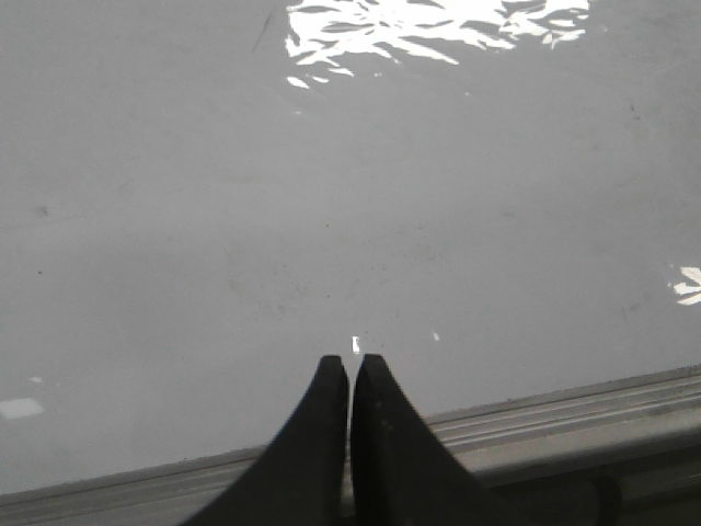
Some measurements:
what depth is the spot at pixel (374, 47) at
[cm] Answer: 17.7
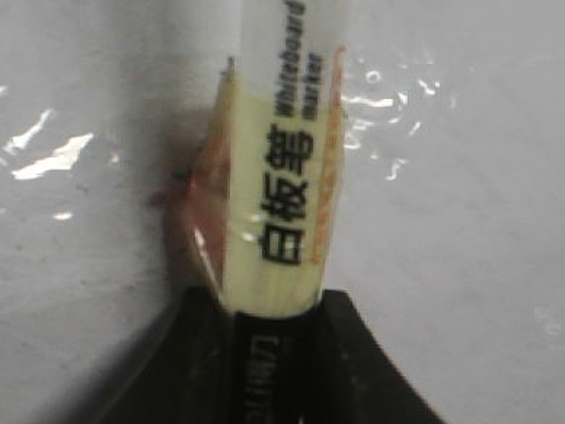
what depth is the spot at pixel (540, 372) at
[cm] Answer: 18.1
